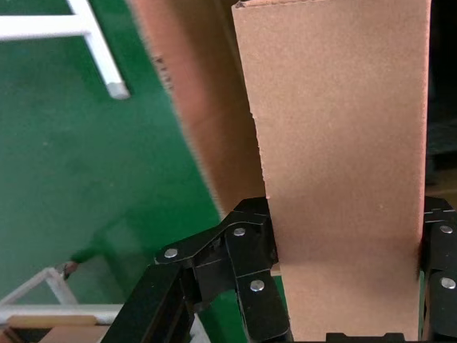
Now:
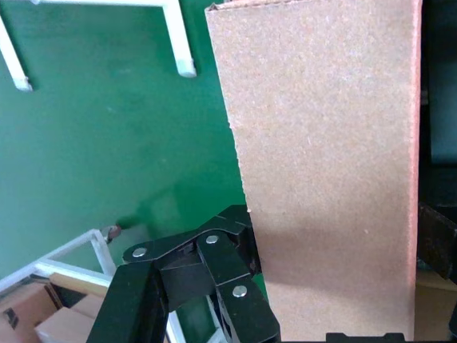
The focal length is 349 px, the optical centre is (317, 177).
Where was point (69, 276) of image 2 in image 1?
[31, 314]
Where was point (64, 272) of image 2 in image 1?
[24, 312]
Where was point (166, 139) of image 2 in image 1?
[109, 163]
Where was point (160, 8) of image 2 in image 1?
[82, 37]
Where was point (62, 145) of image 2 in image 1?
out of view
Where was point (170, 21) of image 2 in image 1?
[94, 47]
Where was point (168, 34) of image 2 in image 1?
[93, 60]
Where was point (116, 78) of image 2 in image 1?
[45, 111]
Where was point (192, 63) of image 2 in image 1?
[123, 85]
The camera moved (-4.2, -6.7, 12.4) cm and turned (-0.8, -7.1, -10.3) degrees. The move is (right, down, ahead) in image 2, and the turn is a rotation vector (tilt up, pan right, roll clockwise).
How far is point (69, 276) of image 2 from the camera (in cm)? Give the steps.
Same point in image 1: (31, 314)
Lens distortion: small
Without the rotation = (31, 314) rotated by (0.8, 7.1, 10.3) degrees = (81, 252)
Shift in y = 252 − 276 = -24 px
Pixels from centre = 252 − 177 = 75 px
Depth = (focal length × move down − pixels from centre × move ahead) / shift = (349 × (-6.7) − 75 × 12.4) / (-24) = (-2338.3 − 930) / (-24) = -3268.3 / (-24) = 136.2 cm
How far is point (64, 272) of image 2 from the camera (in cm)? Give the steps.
Same point in image 1: (24, 312)
Lens distortion: small
Without the rotation = (24, 312) rotated by (0.8, 7.1, 10.3) degrees = (75, 249)
Shift in y = 249 − 272 = -23 px
Pixels from centre = 249 − 177 = 72 px
Depth = (focal length × move down − pixels from centre × move ahead) / shift = (349 × (-6.7) − 72 × 12.4) / (-23) = (-2338.3 − 892.8) / (-23) = -3231.1 / (-23) = 140.5 cm
